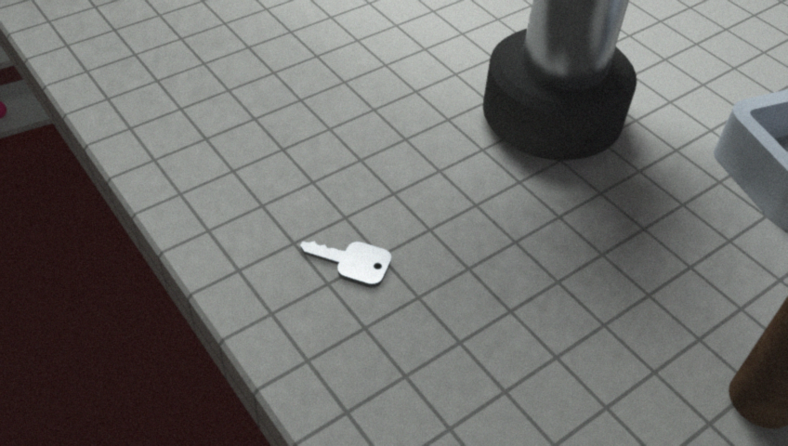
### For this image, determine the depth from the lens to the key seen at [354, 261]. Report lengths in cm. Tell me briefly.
The key seen at [354, 261] sits 34.8cm from the camera.

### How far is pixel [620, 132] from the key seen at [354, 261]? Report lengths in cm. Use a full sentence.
The estimated distance from the key seen at [354, 261] to pixel [620, 132] is 15.4cm.

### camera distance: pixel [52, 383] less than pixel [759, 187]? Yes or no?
no

